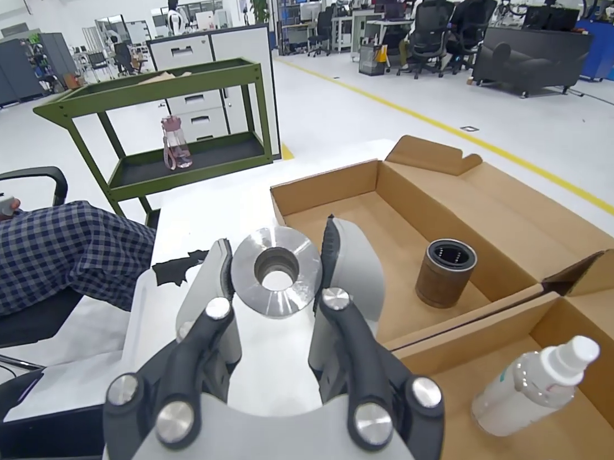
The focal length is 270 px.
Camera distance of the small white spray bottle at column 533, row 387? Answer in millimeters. 163 millimeters.
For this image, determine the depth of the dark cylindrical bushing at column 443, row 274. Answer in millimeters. 284 millimeters.
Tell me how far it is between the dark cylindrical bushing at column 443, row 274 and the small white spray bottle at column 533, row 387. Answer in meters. 0.136 meters.
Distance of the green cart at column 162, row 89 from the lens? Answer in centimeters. 79.8 centimeters.
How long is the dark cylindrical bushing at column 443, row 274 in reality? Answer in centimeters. 8.5 centimeters.
